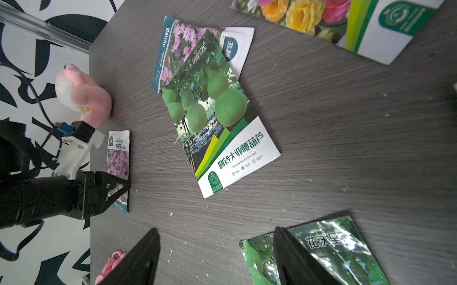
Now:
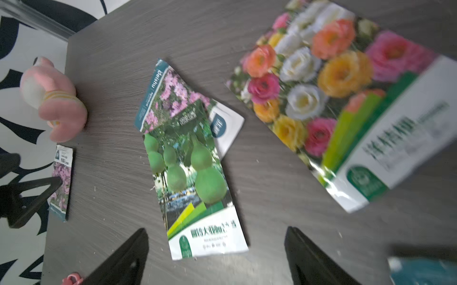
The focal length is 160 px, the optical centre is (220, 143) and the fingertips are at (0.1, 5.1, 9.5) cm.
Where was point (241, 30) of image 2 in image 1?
out of view
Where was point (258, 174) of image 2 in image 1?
[279, 76]
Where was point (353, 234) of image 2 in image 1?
[402, 86]
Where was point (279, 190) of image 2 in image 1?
[304, 81]
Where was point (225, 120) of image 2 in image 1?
[235, 38]
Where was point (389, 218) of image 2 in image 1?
[444, 47]
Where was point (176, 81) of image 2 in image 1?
[183, 27]
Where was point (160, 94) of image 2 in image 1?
[171, 48]
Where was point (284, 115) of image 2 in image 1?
[295, 0]
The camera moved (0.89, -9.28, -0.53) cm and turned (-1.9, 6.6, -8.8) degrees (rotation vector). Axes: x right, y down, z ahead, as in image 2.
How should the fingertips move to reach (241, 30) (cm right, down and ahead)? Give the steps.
Same point in image 1: out of view, so can't triangulate
Depth by eye ≈ 19.6 cm
Right of the camera ≈ 2.6 cm
Down from the camera ≈ -13.0 cm
Offset = (right, down, depth) - fingertips = (2.6, -13.0, 19.6) - (0.1, 5.1, 9.5) = (2.5, -18.1, 10.1) cm
Would the fingertips close on that exact spot? no
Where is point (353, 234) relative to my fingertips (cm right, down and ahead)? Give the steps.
Same point in image 1: (402, 86)
Lens distortion: small
With the camera's turn undone = (402, 86) rotated by (1.9, -6.6, 8.8) degrees = (372, 111)
Parallax in y = 111 - 234 = -123 px
Pixels from centre = 111 - 143 = -32 px
Depth = (focal length · move down - pixels from centre · move ahead) / parallax = (160 · (-9.28) - (-32) · (-0.53)) / (-123) = (-1484.8 - 16.96) / (-123) = -1501.76 / (-123) = 12.2 cm
Right of the camera ≈ 10.2 cm
Down from the camera ≈ 6.5 cm
Offset = (right, down, depth) - fingertips = (10.2, 6.5, 12.2) - (0.1, 5.1, 9.5) = (10.1, 1.4, 2.7) cm
Would the fingertips close on that exact spot? no
